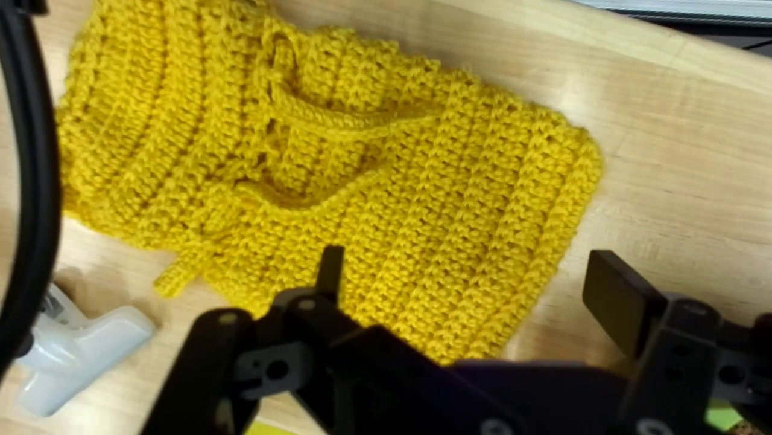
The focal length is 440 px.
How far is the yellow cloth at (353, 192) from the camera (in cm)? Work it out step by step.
Actual span ≈ 27.9 cm
Endpoints: (62, 99), (560, 258)
Apparent span = √((560 - 62)² + (258 - 99)²) = 523 px
Distance = focal length · actual span / apparent span = 440 · 27.9 / 523 = 23.5 cm
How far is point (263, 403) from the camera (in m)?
0.28
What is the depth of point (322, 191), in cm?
23.6
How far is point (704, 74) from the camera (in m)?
0.24
